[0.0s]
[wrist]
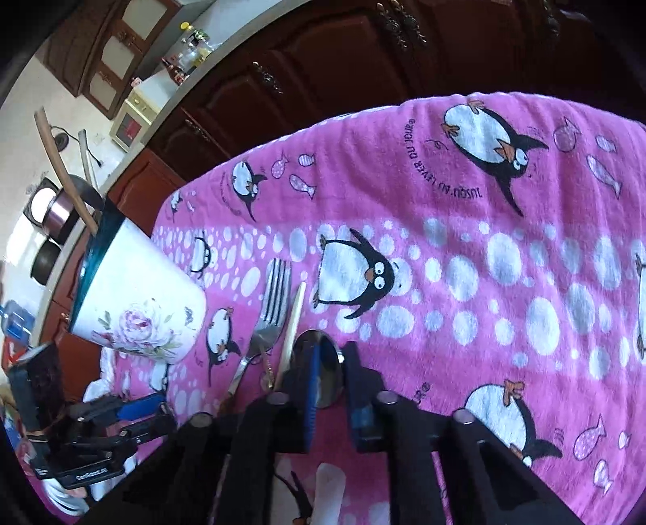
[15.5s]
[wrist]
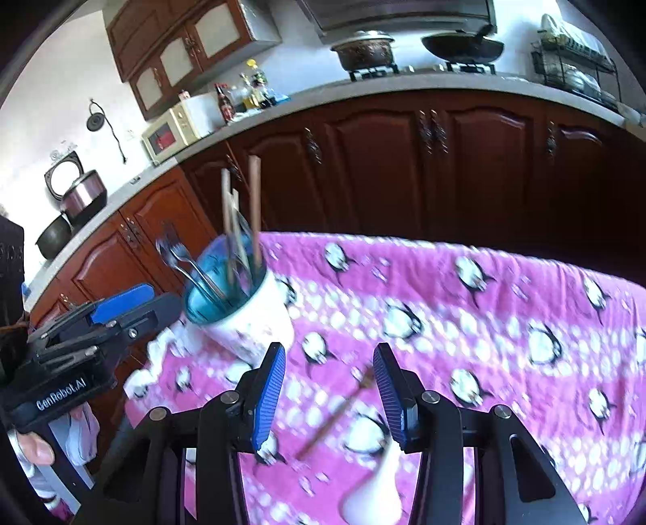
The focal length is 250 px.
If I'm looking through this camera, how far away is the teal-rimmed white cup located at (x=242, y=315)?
Approximately 24.7 centimetres
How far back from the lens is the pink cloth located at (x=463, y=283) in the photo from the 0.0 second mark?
Approximately 10.6 centimetres
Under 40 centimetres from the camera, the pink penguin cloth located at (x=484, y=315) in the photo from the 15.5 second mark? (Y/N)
Y
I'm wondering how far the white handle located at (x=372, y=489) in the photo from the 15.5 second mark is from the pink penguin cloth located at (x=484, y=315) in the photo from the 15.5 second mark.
Approximately 23.1 centimetres
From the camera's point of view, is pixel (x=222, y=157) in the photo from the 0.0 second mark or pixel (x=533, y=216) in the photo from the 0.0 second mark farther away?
Pixel (x=222, y=157) in the photo from the 0.0 second mark
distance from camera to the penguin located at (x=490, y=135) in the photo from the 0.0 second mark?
Approximately 8.5 centimetres
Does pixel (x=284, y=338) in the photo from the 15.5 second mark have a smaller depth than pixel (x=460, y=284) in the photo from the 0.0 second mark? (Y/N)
N
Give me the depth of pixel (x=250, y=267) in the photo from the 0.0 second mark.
Approximately 19.9 centimetres
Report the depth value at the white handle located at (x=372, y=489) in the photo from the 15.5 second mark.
Approximately 17.4 centimetres
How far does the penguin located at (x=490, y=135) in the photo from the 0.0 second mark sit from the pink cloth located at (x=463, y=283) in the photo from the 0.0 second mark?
Approximately 7.7 centimetres
